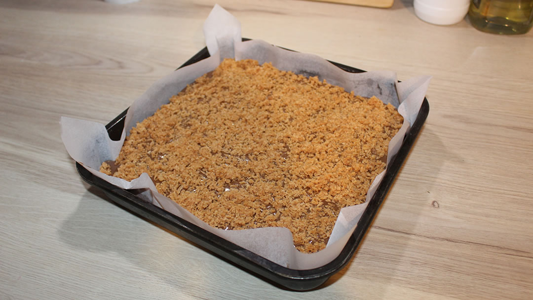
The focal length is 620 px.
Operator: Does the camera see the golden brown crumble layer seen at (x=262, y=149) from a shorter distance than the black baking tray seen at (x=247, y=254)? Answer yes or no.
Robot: No
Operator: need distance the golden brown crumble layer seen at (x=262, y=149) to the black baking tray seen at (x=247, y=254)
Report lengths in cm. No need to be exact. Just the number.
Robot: 14
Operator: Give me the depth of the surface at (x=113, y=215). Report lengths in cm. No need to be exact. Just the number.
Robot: 60
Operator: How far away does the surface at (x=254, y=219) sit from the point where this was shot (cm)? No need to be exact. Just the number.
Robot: 55
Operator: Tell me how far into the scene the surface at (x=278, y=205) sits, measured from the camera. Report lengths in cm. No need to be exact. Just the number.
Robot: 56
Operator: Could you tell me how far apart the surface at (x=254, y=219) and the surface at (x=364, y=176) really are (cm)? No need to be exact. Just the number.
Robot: 11
